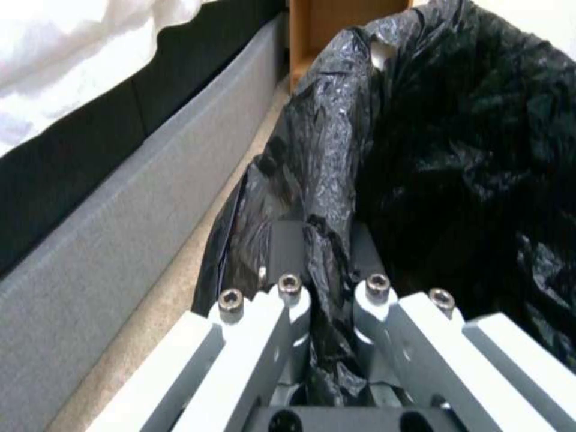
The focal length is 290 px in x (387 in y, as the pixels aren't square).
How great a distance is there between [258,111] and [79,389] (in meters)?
0.702

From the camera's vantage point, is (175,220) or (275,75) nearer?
(175,220)

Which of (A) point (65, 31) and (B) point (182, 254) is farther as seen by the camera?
(B) point (182, 254)

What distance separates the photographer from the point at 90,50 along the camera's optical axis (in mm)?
327

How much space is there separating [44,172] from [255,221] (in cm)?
34.9

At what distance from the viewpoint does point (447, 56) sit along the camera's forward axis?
156mm

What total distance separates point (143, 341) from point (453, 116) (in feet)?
1.643

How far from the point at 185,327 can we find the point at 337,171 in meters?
0.069

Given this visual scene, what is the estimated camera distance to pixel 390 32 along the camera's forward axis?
146 millimetres

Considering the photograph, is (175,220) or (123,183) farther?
(175,220)

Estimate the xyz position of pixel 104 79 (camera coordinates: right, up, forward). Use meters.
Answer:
(-0.220, 0.122, 0.350)

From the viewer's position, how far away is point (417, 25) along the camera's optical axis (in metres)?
0.151

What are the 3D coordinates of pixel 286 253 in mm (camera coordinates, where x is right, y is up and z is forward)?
(0, -11, 108)

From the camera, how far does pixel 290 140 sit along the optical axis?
0.142 metres

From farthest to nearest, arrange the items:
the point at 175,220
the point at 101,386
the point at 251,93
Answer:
the point at 251,93 > the point at 175,220 > the point at 101,386

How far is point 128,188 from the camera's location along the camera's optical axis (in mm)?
459

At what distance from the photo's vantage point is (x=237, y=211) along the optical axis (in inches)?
5.80

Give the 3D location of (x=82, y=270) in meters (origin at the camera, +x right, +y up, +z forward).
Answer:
(-0.284, -0.058, 0.402)

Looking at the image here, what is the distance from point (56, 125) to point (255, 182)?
33.9 centimetres

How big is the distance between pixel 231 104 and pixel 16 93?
1.670ft

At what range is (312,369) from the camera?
0.097 metres

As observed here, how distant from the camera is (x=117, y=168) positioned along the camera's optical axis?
1.517 ft

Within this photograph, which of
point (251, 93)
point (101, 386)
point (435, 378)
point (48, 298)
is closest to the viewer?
point (435, 378)
